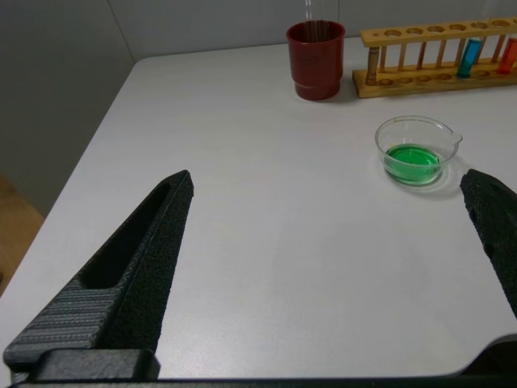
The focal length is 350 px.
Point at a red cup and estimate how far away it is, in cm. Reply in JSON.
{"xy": [316, 55], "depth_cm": 46.3}
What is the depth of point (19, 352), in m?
0.062
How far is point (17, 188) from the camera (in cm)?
91.3
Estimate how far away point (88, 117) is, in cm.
77.4
